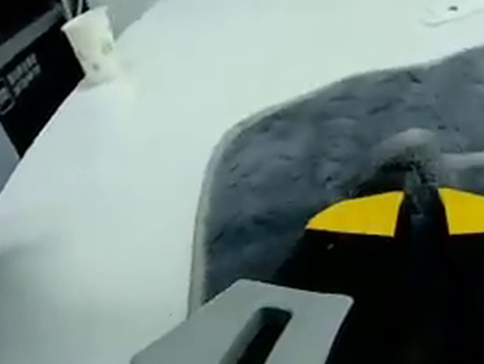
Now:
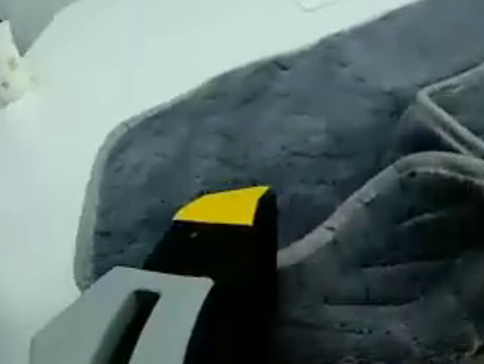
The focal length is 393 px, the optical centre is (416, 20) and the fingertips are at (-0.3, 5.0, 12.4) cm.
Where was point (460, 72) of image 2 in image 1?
out of view
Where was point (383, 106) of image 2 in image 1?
out of view
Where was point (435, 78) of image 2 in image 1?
out of view
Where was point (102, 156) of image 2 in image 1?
[217, 155]
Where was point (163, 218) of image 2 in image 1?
[288, 222]
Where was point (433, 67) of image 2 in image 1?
out of view
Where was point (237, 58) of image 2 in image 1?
[358, 65]
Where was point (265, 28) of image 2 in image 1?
[381, 37]
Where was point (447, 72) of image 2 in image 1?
out of view
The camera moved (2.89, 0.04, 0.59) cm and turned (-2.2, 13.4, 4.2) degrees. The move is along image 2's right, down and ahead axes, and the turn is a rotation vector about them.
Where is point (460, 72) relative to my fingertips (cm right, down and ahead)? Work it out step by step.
Match in image 1: out of view, so can't triangulate
Estimated depth ~ 21.5 cm
Right of the camera = (x - centre x) * depth / focal length = (460 - 416) * 21.5 / 393 = 2.4 cm
Down from the camera = (y - centre y) * depth / focal length = (72 - 20) * 21.5 / 393 = 2.8 cm
Offset = (right, down, depth) - fingertips = (2.4, 2.8, 21.5) - (-0.3, 5.0, 12.4) = (2.7, -2.2, 9.1) cm
Between the fingers? no
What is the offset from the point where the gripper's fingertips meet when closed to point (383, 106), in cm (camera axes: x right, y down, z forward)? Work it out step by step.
Match in image 1: out of view, so can't triangulate
Estimated depth ~ 19.7 cm
Right of the camera = (x - centre x) * depth / focal length = (383 - 416) * 19.7 / 393 = -1.7 cm
Down from the camera = (y - centre y) * depth / focal length = (106 - 20) * 19.7 / 393 = 4.3 cm
Offset = (right, down, depth) - fingertips = (-1.7, 4.3, 19.7) - (-0.3, 5.0, 12.4) = (-1.4, -0.7, 7.3) cm
Between the fingers? no
